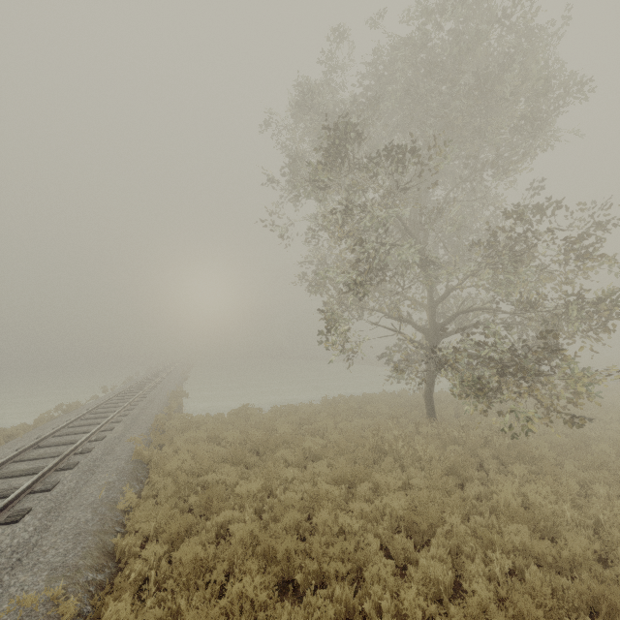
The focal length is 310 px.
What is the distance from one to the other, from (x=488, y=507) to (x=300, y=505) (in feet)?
13.9

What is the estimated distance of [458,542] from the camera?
5.65m

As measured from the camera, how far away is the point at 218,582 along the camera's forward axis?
4.81 meters

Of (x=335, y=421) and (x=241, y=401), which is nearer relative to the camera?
(x=335, y=421)

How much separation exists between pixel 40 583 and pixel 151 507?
2485mm

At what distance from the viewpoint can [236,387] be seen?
33.3 metres

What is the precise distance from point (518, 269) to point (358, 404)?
35.8ft

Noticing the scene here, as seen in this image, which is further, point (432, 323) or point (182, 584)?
point (432, 323)

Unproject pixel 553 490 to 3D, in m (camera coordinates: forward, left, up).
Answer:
(7.18, -5.64, -4.18)

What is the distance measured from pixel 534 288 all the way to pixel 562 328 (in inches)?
60.5

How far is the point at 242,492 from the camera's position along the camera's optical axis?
24.0ft

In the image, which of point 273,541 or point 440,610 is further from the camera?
point 273,541

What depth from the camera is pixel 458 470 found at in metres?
8.41

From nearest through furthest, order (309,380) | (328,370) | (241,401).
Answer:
(241,401) → (309,380) → (328,370)

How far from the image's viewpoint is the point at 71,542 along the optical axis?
5668 millimetres

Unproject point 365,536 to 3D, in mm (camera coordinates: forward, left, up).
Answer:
(5898, -1060, -4304)

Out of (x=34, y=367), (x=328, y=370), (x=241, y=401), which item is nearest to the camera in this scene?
(x=241, y=401)

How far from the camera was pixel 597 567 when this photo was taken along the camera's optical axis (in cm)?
496

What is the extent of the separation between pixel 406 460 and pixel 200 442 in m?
7.42

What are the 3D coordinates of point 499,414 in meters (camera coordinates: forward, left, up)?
(8.91, -5.45, -2.99)
